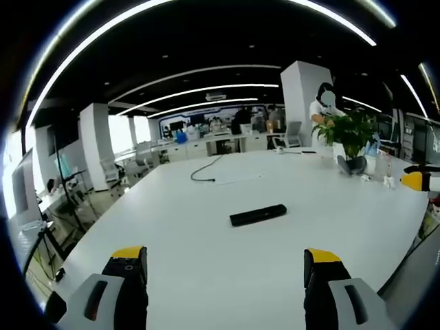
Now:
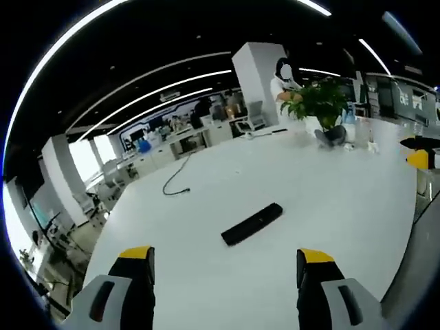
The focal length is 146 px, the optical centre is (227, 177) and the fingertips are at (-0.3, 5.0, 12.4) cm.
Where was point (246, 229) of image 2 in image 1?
[252, 217]
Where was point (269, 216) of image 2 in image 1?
[274, 213]
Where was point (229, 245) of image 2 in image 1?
[234, 226]
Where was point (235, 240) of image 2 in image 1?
[240, 223]
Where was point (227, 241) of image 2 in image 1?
[233, 223]
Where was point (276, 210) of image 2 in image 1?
[281, 210]
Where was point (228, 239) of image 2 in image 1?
[234, 221]
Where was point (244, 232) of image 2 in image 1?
[249, 219]
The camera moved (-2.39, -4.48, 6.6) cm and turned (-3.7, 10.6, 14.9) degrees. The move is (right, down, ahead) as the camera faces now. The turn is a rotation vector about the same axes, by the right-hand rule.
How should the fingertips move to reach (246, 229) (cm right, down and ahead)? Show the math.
Same point in image 1: (252, 217)
Lens distortion: small
Without the rotation = (252, 217) rotated by (3.7, -10.6, -14.9) degrees = (233, 202)
Shift in y = 202 − 229 = -27 px
Pixels from centre = 202 − 177 = 25 px
Depth = (focal length × move down − pixels from centre × move ahead) ÷ shift = (146 × (-4.48) − 25 × 6.6) ÷ (-27) = (-654.08 − 165) ÷ (-27) = -819.08 ÷ (-27) = 30.3 cm
Right of the camera ≈ 4.2 cm
Down from the camera ≈ 11.5 cm
Offset = (right, down, depth) − fingertips = (4.2, 11.5, 30.3) − (-0.3, 5.0, 12.4) = (4.5, 6.5, 17.9) cm
Would closing now pinch that exact spot? no
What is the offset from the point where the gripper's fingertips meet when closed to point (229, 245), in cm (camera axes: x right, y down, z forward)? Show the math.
Same point in image 1: (234, 226)
Lens distortion: too large to triangulate
Depth ≈ 28.0 cm
Right of the camera ≈ 0.5 cm
Down from the camera ≈ 14.0 cm
Offset = (right, down, depth) − fingertips = (0.5, 14.0, 28.0) − (-0.3, 5.0, 12.4) = (0.8, 9.0, 15.6) cm
Would closing now pinch that exact spot? no
